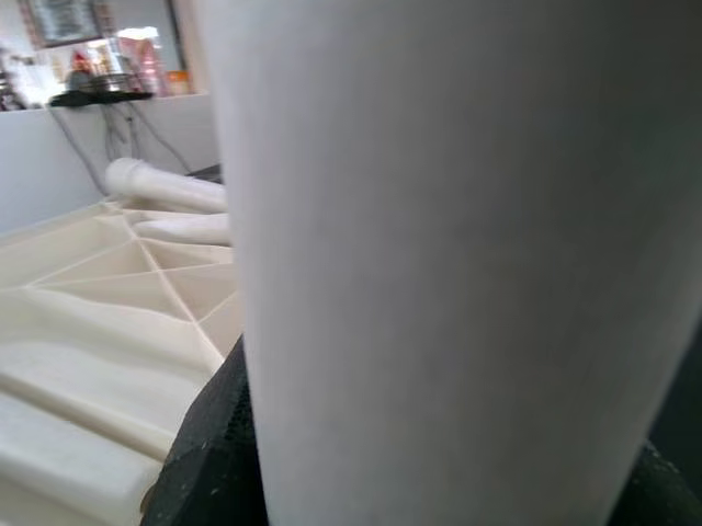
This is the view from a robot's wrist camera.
[INFO] the white shaft located at column 439, row 252 distance to camera: 0.054 metres.
[INFO] pixel column 276, row 174 distance from lens: 0.057 metres.
[INFO] measured depth of pixel column 328, row 179: 0.055 metres.
[INFO] depth at pixel column 666, row 94: 0.050 metres.
[INFO] camera depth of pixel column 305, row 203: 0.056 metres.
[INFO] pixel column 245, row 25 z-depth: 0.054 metres.
